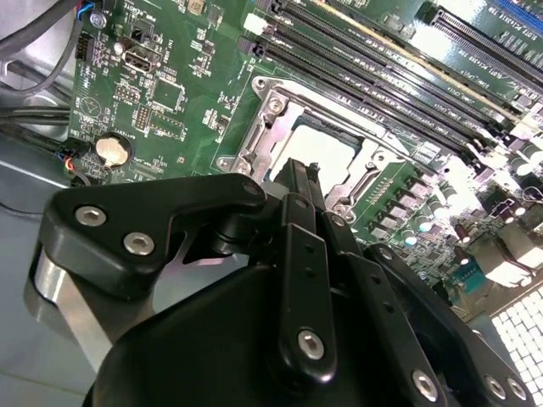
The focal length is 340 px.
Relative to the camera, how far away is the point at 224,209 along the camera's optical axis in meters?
0.101

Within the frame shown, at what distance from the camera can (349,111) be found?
0.615 feet

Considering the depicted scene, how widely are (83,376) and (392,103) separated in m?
0.206

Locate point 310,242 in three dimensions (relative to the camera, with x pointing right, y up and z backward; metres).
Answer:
(0.011, -0.012, -0.094)

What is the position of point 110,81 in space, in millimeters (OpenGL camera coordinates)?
(-90, 68, -189)

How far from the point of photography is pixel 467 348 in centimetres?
8.7

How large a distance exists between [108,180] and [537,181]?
0.899 feet

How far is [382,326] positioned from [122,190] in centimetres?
6.9

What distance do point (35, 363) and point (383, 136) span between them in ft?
0.686

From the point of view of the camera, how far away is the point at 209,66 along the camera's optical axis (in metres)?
0.180

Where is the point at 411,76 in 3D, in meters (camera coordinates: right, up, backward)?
(0.073, 0.065, -0.174)

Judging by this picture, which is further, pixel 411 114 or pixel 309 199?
pixel 411 114

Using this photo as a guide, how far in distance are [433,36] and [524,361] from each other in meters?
0.197

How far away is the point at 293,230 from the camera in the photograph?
0.095 meters

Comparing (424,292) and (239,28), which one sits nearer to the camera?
(424,292)

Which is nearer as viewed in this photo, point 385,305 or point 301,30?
point 385,305

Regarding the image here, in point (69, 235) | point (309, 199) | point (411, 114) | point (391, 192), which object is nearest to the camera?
point (69, 235)

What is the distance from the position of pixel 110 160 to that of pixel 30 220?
0.058 metres

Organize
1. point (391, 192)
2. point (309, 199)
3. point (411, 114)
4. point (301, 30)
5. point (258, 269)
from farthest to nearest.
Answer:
point (391, 192)
point (411, 114)
point (301, 30)
point (309, 199)
point (258, 269)

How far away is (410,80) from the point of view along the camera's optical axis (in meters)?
0.175

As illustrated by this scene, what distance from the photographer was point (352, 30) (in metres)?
0.162

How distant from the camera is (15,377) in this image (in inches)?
5.57

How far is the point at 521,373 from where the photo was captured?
202 millimetres
